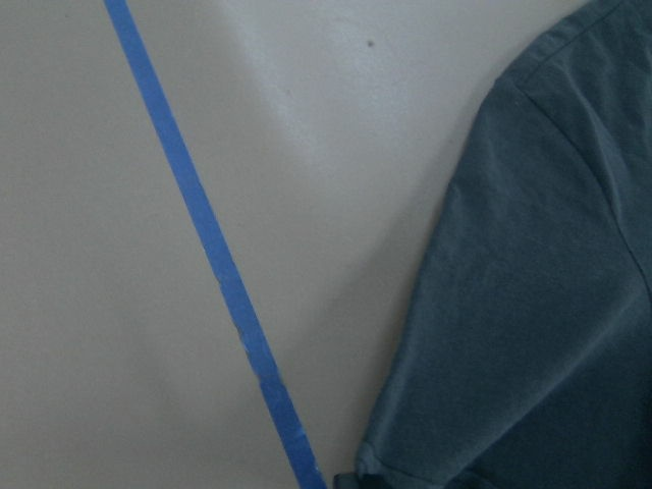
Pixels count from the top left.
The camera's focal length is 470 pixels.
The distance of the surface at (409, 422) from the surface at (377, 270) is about 6.9 cm.
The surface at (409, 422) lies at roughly 20.5 cm from the camera.
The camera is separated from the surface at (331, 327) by 21.3 cm.
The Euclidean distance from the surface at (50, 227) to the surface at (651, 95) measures 34.3 cm.
